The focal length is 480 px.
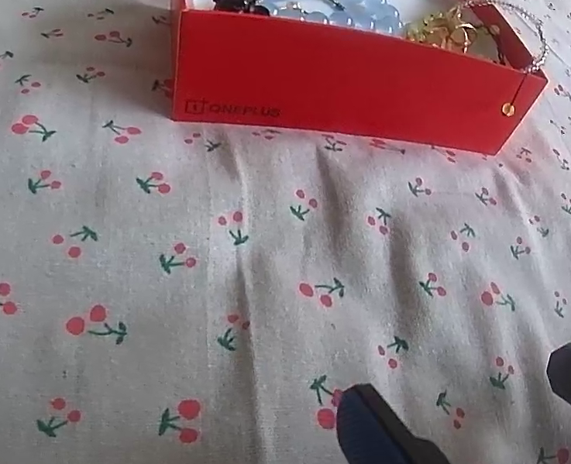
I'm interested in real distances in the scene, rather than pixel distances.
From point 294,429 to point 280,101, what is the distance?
0.421 feet

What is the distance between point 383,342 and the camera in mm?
161

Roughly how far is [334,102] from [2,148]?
13.8 cm

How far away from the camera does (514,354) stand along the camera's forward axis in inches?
6.84

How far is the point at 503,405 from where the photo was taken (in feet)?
0.521

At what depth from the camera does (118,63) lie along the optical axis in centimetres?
20.3

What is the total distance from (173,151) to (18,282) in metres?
0.079

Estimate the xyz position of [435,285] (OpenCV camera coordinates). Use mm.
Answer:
(60, 20, 181)

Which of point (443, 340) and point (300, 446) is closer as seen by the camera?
point (300, 446)

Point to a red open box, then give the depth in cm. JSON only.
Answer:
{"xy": [340, 86], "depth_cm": 19.4}

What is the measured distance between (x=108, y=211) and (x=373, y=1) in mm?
167

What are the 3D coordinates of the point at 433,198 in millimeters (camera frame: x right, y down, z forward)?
(67, -15, 207)

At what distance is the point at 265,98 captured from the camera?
19.5cm

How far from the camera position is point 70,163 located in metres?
0.163

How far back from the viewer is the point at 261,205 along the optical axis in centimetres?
17.9

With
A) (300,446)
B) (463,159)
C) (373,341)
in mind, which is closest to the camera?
(300,446)

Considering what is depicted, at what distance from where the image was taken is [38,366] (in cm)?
12.3

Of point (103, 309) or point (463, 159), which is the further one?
point (463, 159)
